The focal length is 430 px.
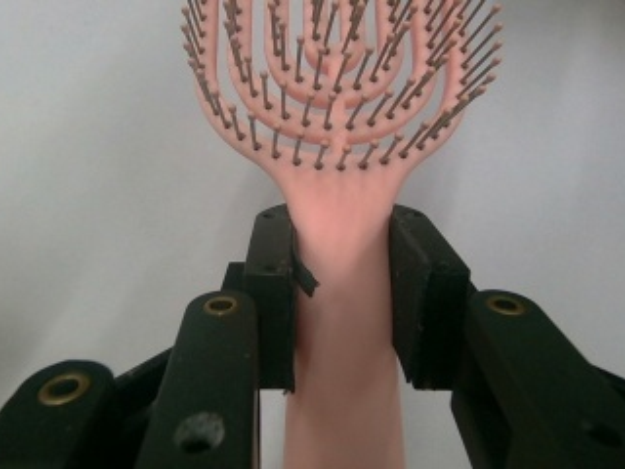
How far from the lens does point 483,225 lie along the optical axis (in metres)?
0.178

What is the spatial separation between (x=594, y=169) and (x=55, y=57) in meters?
0.256

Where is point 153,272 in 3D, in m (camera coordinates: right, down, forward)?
(-0.062, 0.015, 0.162)

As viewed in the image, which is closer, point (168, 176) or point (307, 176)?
point (307, 176)

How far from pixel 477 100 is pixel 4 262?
21.5 centimetres

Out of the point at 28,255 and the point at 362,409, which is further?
the point at 28,255

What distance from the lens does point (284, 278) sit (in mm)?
76

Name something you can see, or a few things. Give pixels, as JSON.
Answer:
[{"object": "pink hairbrush", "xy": [340, 108]}]

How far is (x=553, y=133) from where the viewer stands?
0.197 metres

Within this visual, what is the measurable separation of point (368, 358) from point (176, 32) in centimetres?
19.5

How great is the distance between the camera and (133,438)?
0.207 ft

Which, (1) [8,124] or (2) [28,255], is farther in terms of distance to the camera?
(1) [8,124]

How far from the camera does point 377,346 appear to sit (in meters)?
0.087

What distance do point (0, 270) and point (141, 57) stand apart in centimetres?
11.6

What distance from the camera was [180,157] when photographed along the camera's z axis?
0.183 meters

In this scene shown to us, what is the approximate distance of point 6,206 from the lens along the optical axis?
0.169 m

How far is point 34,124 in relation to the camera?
185 mm

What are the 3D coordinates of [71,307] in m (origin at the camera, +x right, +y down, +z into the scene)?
(-0.090, 0.027, 0.155)
